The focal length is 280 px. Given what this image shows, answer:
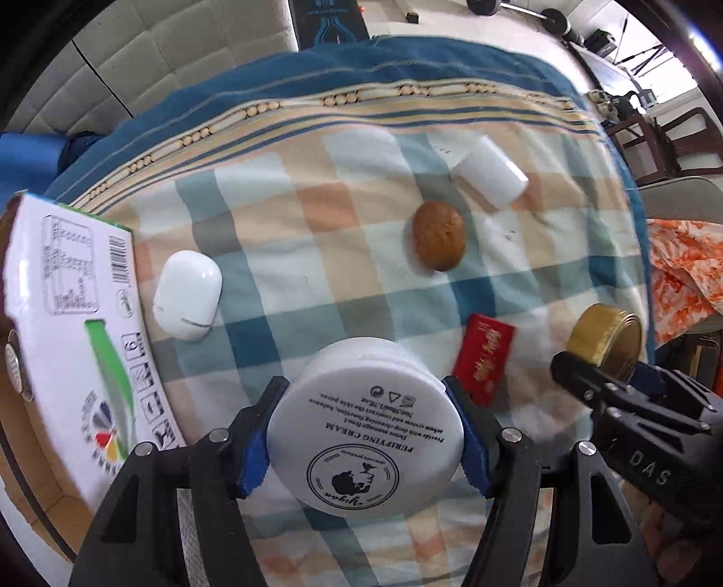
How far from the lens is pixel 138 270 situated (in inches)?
5.93

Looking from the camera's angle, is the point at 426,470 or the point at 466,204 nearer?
the point at 426,470

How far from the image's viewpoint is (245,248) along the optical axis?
158mm

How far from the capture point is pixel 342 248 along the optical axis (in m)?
0.16

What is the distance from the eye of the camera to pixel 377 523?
0.565ft

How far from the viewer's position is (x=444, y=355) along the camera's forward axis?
17.3 cm

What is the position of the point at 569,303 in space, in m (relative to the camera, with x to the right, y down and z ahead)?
(0.166, -0.003, 0.178)

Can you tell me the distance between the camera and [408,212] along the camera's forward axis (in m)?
0.16

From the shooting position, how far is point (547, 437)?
183mm

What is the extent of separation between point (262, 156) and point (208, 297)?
9.5 centimetres

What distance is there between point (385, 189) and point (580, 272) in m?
0.17

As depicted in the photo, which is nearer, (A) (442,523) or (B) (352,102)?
(B) (352,102)

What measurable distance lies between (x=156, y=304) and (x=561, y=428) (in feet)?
1.08

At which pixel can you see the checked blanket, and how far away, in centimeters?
(344, 289), 16.5 centimeters

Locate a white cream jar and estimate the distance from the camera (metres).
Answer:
[365,429], 0.079 metres

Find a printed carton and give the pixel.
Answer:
(68, 316)

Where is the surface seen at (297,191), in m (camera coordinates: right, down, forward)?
(-0.040, -0.071, 0.156)

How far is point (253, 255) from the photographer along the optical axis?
158 mm

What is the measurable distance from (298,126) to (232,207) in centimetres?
6.8
